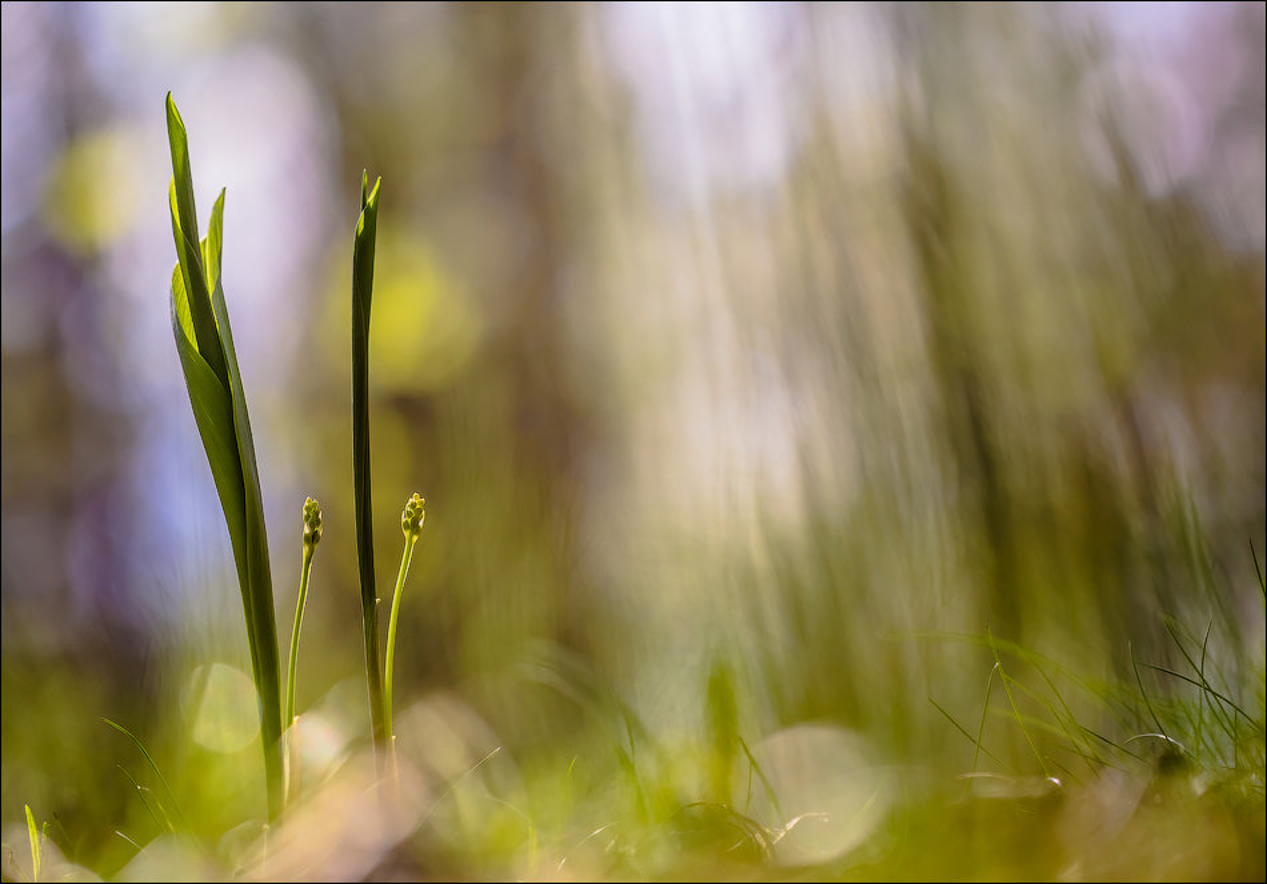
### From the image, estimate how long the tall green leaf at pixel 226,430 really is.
15.1 cm

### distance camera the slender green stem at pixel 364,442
17.9 cm

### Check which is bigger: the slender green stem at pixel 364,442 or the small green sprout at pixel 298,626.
the slender green stem

